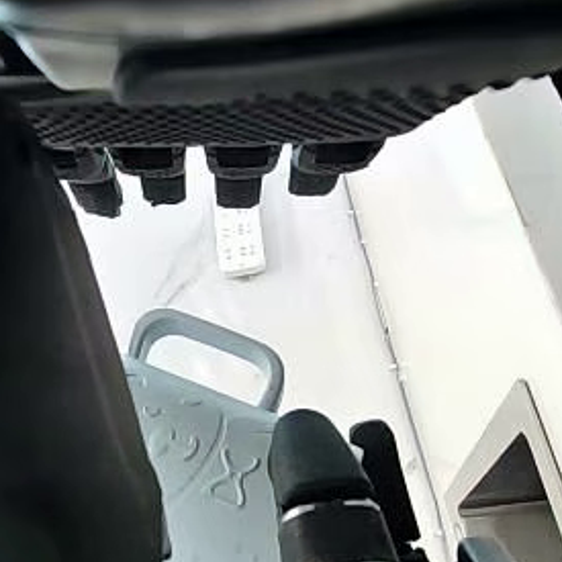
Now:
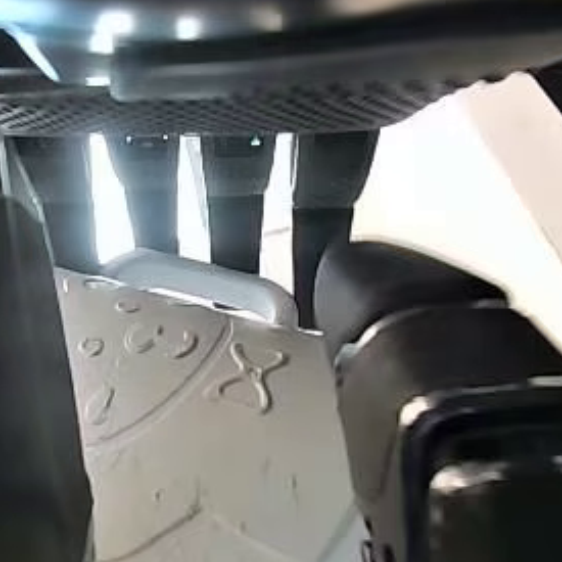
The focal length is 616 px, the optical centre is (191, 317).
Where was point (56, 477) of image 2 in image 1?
on the gripper
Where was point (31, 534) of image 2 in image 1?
on the gripper
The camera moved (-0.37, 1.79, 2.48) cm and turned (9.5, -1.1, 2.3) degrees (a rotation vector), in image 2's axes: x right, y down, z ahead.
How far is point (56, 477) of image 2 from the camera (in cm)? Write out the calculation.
Same point in image 1: it moves with the camera, so can't triangulate
Depth ~ 6.8 cm
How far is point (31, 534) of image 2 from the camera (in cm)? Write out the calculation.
Same point in image 1: it moves with the camera, so can't triangulate
Depth ~ 6.5 cm
